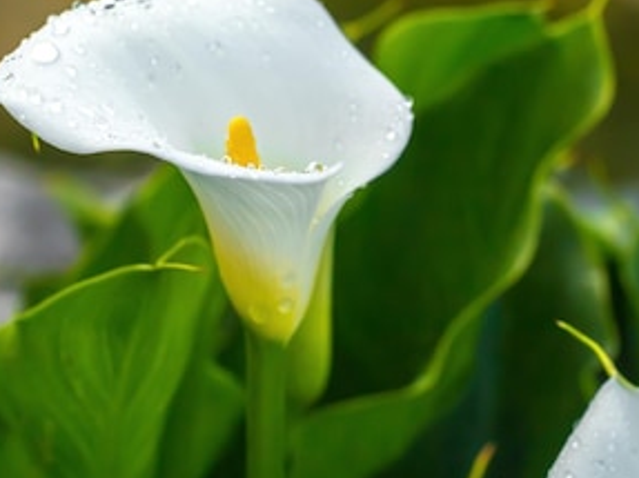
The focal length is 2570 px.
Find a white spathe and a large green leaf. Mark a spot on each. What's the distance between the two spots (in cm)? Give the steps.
White spathe: at (194, 101), depth ≈ 65.3 cm
Large green leaf: at (444, 225), depth ≈ 83.8 cm
Gap in the image plane ≈ 7.5 cm
Depth gap = 83.8 - 65.3 = 18.5 cm
Total distance = √(gap in the image plane² + depth gap²) = √(7.5² + 18.5²) = 20.0 cm
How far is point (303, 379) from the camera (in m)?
0.737
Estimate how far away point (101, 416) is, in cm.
71.2
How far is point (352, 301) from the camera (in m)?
0.853
